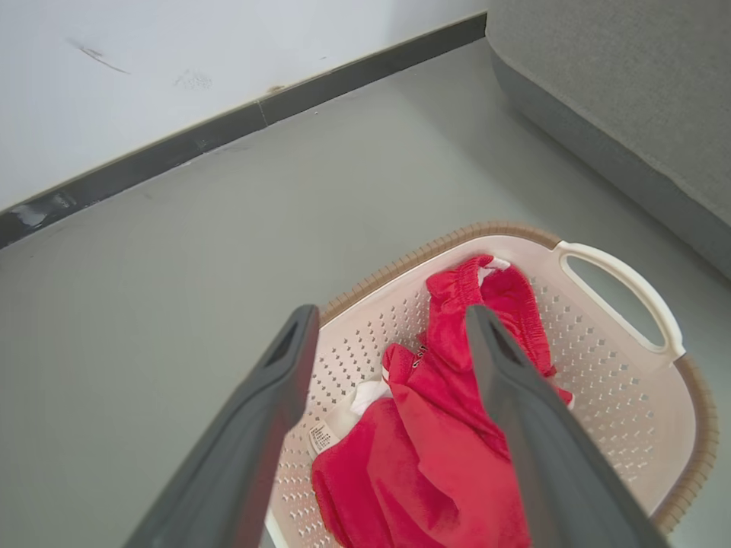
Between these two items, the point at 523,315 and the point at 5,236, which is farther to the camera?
the point at 5,236

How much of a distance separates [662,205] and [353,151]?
431mm

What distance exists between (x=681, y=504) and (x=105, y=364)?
560mm

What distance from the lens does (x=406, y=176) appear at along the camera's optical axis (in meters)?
0.563

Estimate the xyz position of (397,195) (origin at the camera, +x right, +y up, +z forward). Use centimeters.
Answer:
(4.8, 11.5, 54.6)

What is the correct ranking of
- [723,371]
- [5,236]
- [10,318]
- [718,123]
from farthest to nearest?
[5,236] > [10,318] > [723,371] > [718,123]

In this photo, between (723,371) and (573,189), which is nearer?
(723,371)

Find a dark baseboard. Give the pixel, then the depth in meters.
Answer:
[218, 134], 0.619 meters

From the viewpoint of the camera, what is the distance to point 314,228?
1.736 feet

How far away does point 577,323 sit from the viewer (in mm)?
299

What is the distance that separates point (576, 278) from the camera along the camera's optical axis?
0.937 feet

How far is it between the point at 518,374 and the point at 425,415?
224 mm

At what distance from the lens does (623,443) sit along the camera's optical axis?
0.877ft

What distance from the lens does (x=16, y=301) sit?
0.515 meters

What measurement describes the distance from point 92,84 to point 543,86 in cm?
57.1

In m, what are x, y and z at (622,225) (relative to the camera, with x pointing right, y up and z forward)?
(0.353, 0.068, 0.474)

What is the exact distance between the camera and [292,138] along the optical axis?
628 mm

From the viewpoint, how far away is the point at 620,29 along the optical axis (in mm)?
334
